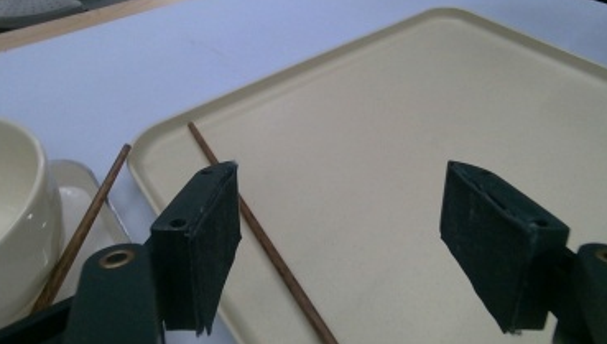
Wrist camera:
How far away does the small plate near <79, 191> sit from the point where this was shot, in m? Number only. 0.227
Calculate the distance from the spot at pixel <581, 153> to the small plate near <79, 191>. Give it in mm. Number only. 349
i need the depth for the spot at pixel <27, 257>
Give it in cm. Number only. 14.6
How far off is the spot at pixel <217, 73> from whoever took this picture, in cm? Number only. 32.5
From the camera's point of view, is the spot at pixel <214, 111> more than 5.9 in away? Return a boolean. True
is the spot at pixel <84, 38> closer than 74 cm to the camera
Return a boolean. True
